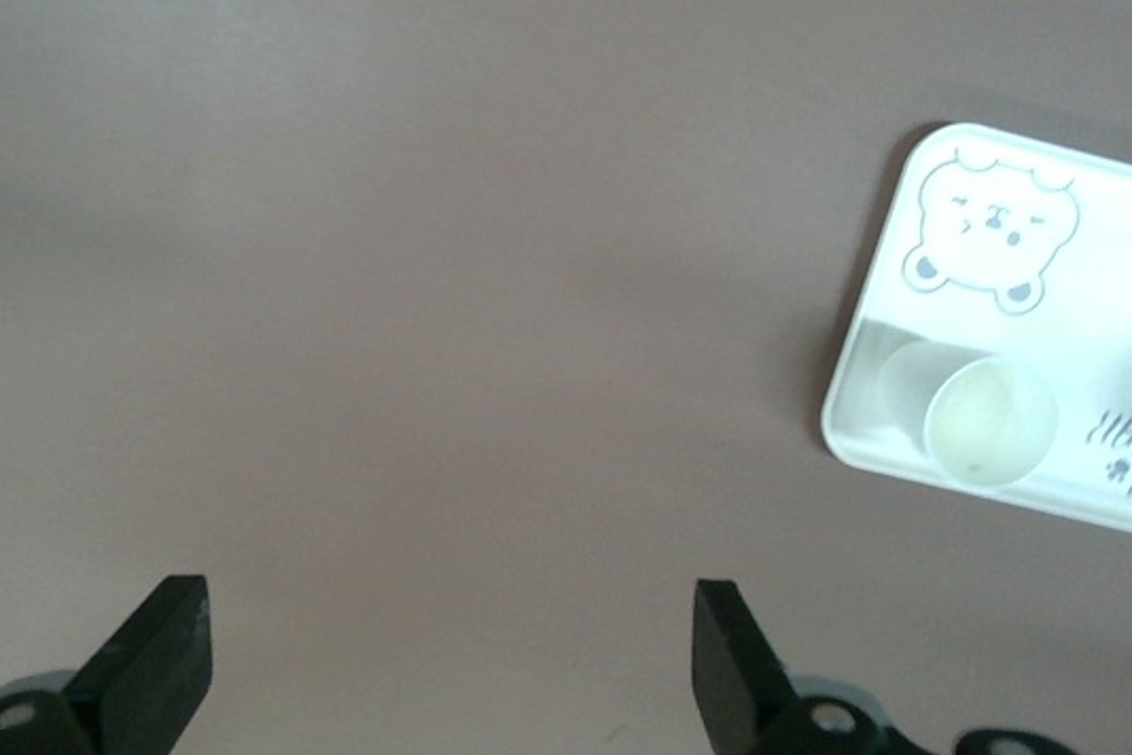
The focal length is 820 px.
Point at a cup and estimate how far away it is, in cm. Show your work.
Location: (978, 410)
Endpoints: (922, 452), (1014, 360)
Span in the image = sqrt((1014 - 922)^2 + (452 - 360)^2) = 130 px
Actual span ≈ 7.5 cm
Depth = focal length * actual span / span in the image = 820 * 7.5 / 130 = 47.3 cm
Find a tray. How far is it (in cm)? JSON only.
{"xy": [1007, 365], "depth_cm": 45.4}
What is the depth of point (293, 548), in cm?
54.8
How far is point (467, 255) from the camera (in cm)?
51.1
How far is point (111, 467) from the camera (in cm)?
53.7
